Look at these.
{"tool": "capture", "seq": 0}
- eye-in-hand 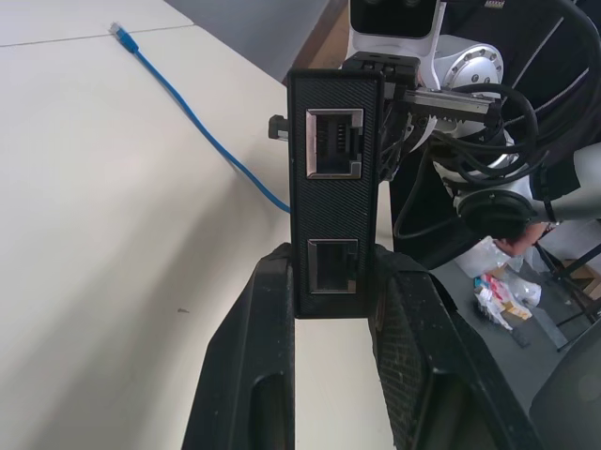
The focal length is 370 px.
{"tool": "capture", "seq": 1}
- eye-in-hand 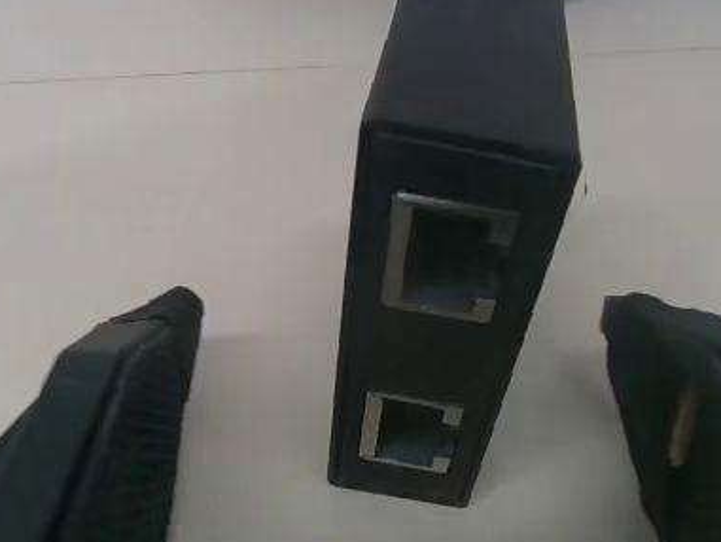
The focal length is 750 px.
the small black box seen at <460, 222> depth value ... 7.1cm
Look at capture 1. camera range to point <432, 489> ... 9.6cm
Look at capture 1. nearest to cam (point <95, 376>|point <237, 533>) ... point <95, 376>
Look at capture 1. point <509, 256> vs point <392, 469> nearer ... point <509, 256>
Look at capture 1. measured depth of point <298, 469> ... 10.0cm
